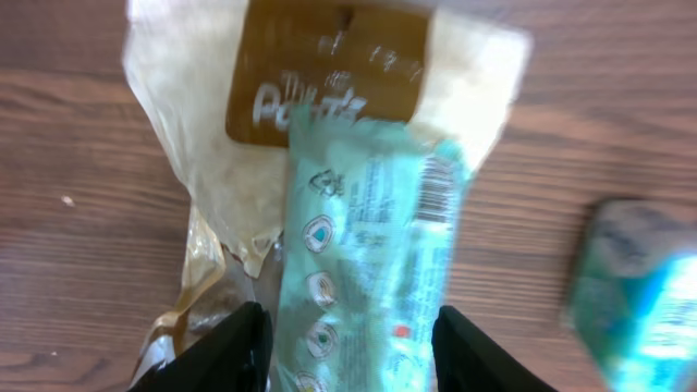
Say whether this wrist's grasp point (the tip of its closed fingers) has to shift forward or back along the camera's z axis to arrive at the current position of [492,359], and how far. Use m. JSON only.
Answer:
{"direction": "back", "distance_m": 0.031}

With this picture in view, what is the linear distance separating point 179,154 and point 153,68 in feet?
0.106

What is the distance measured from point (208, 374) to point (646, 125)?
0.196 meters

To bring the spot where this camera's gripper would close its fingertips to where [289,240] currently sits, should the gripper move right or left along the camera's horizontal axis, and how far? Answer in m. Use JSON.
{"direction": "left", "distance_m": 0.020}

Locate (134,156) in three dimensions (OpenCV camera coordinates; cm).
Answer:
(-10.1, -1.9, 16.5)

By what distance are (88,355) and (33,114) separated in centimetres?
14.1

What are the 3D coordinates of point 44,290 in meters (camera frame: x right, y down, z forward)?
(-0.168, 0.051, 0.192)

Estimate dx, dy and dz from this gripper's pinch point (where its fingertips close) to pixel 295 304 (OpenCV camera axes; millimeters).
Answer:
(-18, 3, 27)

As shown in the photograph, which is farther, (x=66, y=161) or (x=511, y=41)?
(x=66, y=161)

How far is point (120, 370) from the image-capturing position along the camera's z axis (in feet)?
0.697

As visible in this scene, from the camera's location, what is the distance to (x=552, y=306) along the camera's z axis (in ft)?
0.634

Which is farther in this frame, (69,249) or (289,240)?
(69,249)

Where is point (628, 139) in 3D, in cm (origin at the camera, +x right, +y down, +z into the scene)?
(12.8, -2.6, 16.0)

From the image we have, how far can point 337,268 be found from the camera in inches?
4.68

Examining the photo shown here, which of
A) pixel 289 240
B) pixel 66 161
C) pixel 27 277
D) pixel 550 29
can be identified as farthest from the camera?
pixel 27 277

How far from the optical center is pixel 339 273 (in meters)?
0.119

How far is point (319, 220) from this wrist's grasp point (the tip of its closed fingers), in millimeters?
35

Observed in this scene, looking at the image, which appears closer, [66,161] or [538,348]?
[66,161]

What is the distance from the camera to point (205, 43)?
5.01 inches

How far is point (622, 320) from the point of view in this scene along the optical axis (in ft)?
0.482

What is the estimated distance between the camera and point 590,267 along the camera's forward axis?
0.170m

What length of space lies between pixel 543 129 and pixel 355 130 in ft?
0.310

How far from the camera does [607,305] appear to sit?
15.6cm

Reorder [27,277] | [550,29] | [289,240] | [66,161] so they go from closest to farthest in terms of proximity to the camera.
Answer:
[289,240] → [550,29] → [66,161] → [27,277]

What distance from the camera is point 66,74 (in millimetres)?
152

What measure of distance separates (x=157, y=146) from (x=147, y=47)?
0.051 metres
